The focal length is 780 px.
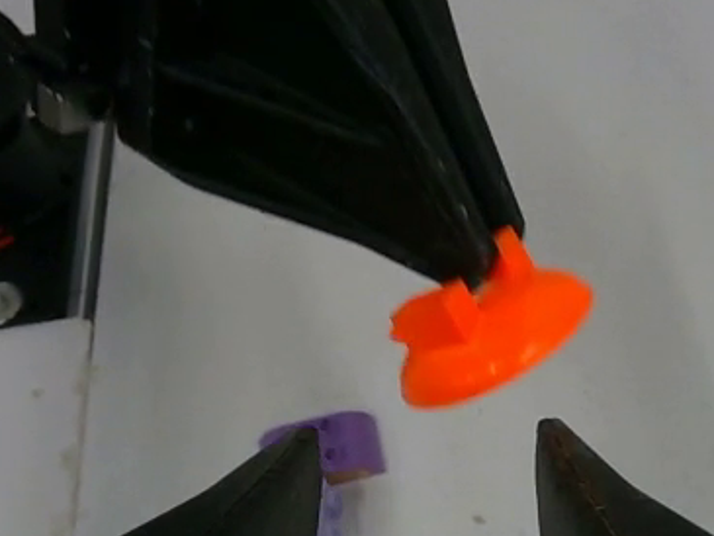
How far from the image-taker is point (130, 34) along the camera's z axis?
0.556 feet

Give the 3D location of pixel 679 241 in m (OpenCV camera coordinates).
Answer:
(0.194, -0.017, 0.448)

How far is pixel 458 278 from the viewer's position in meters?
0.17

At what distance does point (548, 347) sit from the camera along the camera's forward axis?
14.7cm

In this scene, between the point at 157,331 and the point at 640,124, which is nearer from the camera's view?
the point at 157,331

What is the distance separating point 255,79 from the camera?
0.561 feet

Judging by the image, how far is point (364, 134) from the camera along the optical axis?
0.536 ft

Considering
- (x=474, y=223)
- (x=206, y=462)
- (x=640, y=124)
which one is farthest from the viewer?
(x=640, y=124)

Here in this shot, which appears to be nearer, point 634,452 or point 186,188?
point 634,452

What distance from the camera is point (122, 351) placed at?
1.521 feet

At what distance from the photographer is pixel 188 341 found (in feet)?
1.51

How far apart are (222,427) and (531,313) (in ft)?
0.99

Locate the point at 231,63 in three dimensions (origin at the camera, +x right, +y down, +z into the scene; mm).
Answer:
(-26, -43, 172)

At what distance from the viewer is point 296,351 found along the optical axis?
446 mm

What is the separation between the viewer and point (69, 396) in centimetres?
45.0

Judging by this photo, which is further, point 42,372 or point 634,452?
point 42,372

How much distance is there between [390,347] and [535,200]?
0.443ft

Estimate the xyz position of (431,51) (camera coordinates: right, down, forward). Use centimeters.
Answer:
(1.6, -4.5, 16.6)

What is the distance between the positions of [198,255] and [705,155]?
0.33m

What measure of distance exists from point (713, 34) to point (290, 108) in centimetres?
48.4

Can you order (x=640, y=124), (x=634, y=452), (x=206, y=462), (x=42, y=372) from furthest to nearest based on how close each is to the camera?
(x=640, y=124)
(x=42, y=372)
(x=206, y=462)
(x=634, y=452)

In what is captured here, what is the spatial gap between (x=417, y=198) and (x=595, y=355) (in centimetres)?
28.5

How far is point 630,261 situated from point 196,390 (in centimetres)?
26.1
